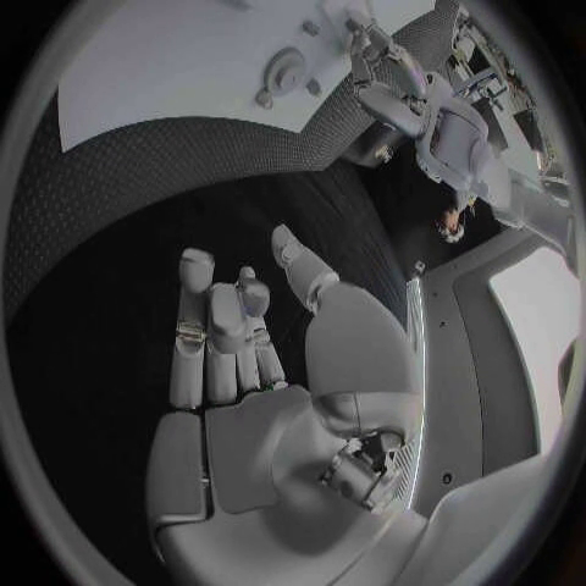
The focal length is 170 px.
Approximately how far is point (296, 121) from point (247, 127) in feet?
0.39

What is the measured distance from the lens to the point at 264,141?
0.27 meters

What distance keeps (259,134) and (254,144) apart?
2.1cm

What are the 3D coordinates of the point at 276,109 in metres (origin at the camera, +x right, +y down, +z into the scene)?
(-0.019, -0.241, 0.206)

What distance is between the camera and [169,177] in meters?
0.18

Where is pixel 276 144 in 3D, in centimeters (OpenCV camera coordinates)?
(-2.5, -25.9, 30.5)

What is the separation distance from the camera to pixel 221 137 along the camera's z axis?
193mm

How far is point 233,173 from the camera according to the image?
0.973ft

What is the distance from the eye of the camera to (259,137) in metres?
0.25

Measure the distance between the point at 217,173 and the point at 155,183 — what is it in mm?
123

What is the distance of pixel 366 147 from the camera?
3.787 feet

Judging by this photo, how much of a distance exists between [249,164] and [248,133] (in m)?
0.09

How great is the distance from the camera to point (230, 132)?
7.69 inches

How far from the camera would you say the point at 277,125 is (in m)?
0.24

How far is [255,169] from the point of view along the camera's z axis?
1.124ft

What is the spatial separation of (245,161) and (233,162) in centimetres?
3.3

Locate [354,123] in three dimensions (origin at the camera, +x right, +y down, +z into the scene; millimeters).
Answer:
(227, -460, 421)
